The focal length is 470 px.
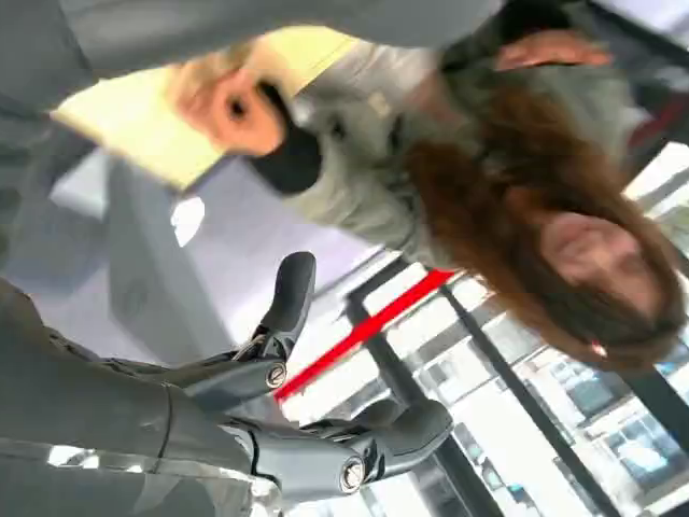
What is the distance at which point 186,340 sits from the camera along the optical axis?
3.733 ft

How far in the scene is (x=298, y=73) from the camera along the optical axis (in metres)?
0.634

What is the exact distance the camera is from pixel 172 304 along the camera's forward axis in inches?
45.13

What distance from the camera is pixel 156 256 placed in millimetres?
1164
